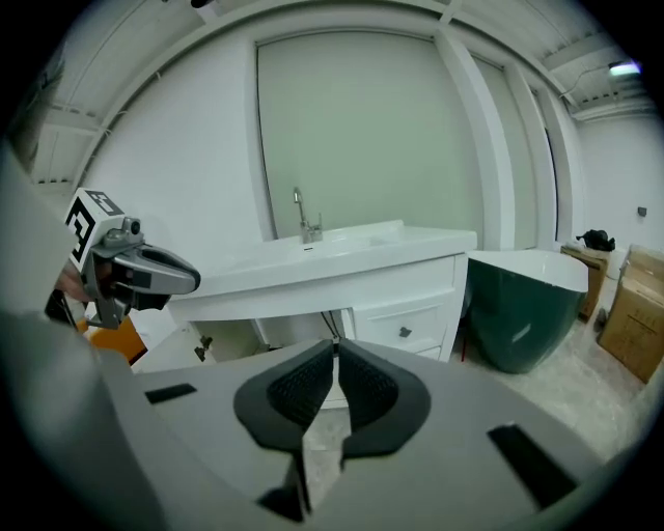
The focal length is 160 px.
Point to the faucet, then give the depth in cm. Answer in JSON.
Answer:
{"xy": [302, 217], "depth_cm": 73.8}

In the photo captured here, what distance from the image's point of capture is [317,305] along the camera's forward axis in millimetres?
392

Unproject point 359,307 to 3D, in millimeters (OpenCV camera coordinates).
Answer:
(64, 109, 389)

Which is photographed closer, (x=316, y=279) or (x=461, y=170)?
(x=316, y=279)

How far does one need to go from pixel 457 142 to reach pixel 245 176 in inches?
57.51

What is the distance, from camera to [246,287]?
0.353m

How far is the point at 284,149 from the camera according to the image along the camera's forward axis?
82.8 centimetres

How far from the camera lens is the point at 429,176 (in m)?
0.890

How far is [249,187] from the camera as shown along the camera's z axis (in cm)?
74.8

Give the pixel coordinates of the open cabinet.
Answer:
(273, 333)

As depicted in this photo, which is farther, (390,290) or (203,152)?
(203,152)

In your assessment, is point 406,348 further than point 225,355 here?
No

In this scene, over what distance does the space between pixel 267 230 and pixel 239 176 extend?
349 millimetres

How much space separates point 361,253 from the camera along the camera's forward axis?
345 millimetres

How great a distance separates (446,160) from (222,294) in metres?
1.454

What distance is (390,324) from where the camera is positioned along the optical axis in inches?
15.98

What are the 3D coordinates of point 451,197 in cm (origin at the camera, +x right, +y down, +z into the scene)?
(84.3, -48.3, 92.7)

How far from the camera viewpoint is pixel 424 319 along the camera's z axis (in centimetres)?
40.8

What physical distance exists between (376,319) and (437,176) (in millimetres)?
1080
